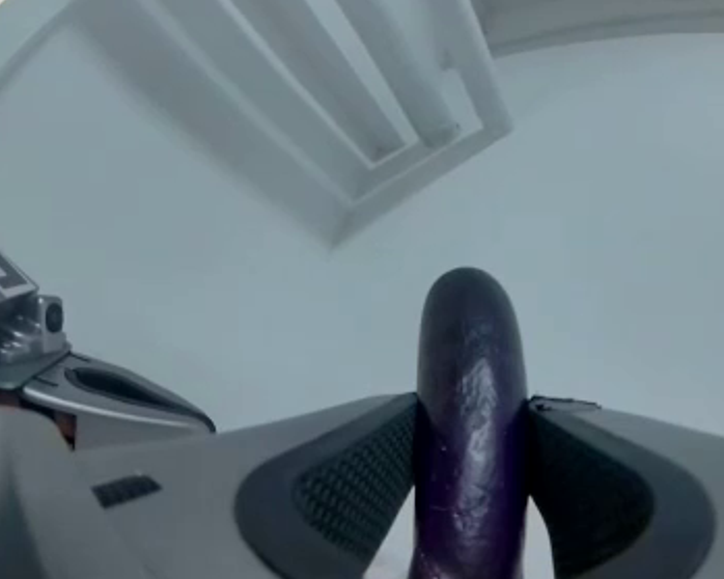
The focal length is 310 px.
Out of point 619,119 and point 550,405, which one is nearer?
point 550,405

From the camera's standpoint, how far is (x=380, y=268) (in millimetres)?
874

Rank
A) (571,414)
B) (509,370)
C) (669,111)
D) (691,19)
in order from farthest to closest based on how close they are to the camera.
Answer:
1. (691,19)
2. (669,111)
3. (509,370)
4. (571,414)

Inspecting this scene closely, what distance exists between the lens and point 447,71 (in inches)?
44.58

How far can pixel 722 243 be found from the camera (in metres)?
0.33

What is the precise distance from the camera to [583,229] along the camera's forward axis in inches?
21.26

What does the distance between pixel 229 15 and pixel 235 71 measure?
16.7 centimetres

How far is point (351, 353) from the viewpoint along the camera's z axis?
823mm

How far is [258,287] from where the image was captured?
2.885 feet

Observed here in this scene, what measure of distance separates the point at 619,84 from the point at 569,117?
215 millimetres

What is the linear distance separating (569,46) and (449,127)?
60.7 centimetres

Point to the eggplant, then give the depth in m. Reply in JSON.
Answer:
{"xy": [467, 384], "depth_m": 0.100}

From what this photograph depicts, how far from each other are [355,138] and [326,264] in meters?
0.47

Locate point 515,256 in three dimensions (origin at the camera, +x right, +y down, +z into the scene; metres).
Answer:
(0.333, -0.069, 0.627)

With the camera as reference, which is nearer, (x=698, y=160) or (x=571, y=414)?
(x=571, y=414)

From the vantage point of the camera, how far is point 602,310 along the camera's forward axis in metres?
0.47

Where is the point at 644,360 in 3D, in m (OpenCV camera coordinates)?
(0.465, 0.143, 0.391)

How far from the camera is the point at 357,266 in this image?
939 mm
